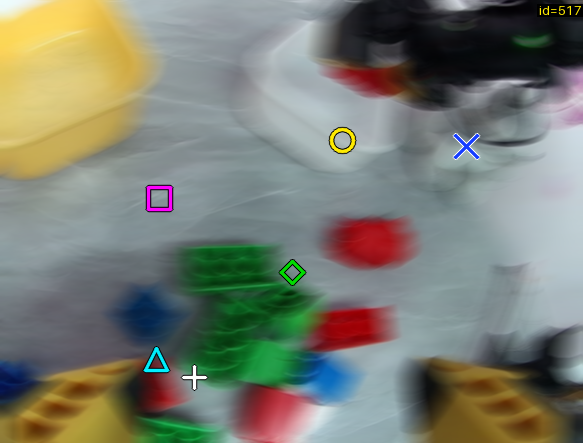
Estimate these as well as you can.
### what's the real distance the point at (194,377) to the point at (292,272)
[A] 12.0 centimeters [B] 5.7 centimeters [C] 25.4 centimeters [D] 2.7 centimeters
[A] 12.0 centimeters

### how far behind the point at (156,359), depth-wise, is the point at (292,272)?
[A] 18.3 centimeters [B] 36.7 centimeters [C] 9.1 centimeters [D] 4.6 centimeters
[C] 9.1 centimeters

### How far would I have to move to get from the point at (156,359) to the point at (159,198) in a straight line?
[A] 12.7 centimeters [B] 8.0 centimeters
[A] 12.7 centimeters

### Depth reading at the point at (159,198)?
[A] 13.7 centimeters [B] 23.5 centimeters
[B] 23.5 centimeters

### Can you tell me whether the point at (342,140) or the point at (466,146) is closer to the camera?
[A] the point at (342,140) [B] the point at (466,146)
[A] the point at (342,140)

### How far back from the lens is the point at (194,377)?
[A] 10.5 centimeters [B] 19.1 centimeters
[B] 19.1 centimeters

